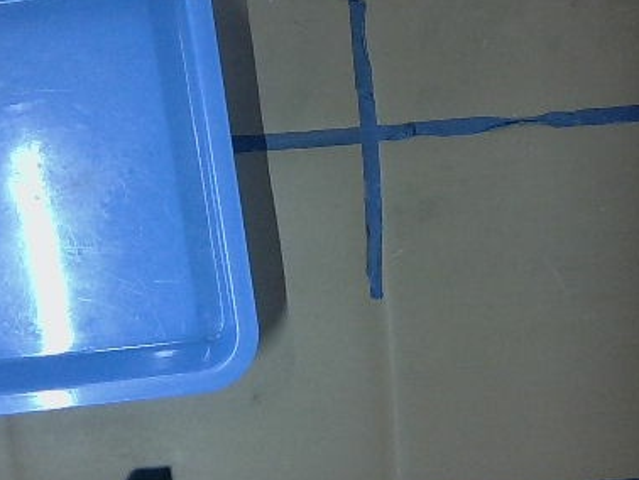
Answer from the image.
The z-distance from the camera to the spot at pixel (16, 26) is 18.0 inches.
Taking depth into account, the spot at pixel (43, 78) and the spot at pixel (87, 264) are 4.5 inches apart.
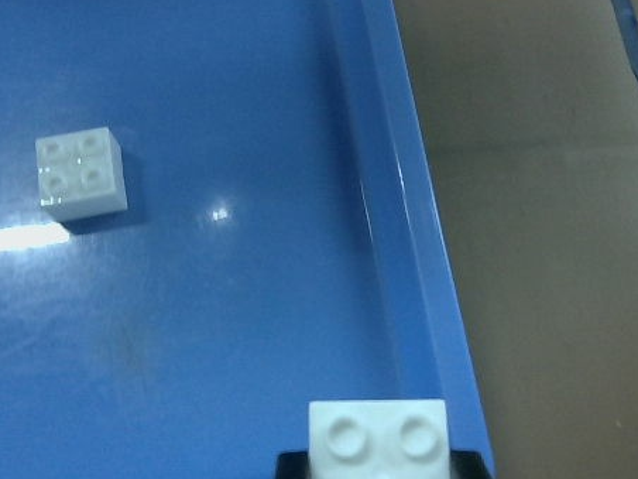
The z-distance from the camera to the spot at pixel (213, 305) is 11.2 inches.
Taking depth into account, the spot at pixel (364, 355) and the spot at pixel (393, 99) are 4.4 inches apart.
